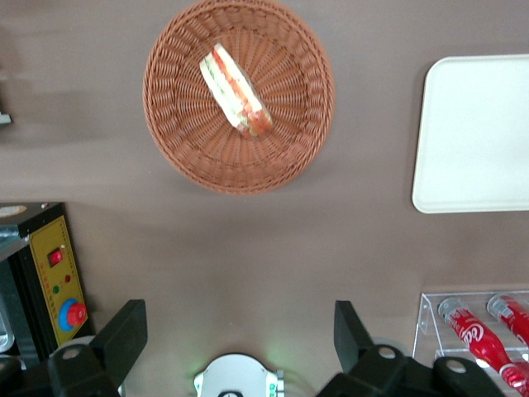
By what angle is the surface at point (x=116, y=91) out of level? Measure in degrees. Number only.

0

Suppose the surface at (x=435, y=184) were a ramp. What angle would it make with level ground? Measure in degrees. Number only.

0

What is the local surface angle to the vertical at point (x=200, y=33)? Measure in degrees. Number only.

38

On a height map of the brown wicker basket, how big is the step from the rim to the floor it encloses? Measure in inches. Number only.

2

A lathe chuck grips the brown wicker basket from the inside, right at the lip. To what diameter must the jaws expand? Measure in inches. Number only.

11

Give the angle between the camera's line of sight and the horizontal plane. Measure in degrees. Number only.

73

